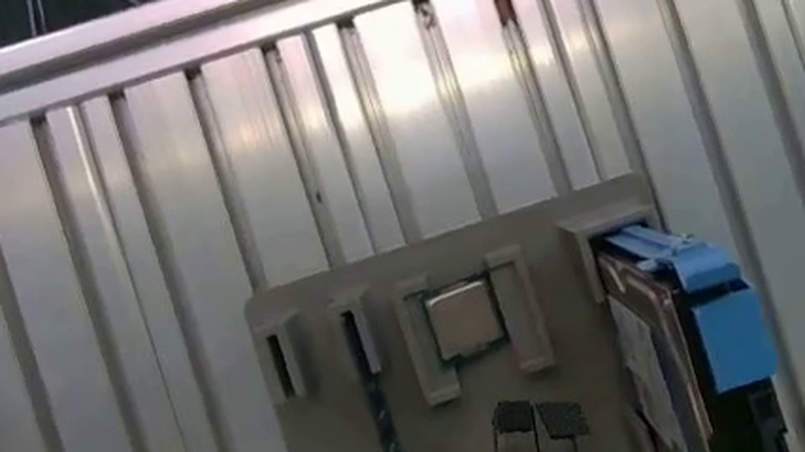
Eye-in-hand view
Input: How wide do my fingers need to spread to hold the chip in centimeters?
Output: 3.3 cm
Input: ok so the disk and the holder, which one is further away from the camera in this shot
Output: the holder
Input: What is the true 3D distance from the chip at (457, 319) to the disk at (717, 326) in centimeters?
Output: 16.3 cm
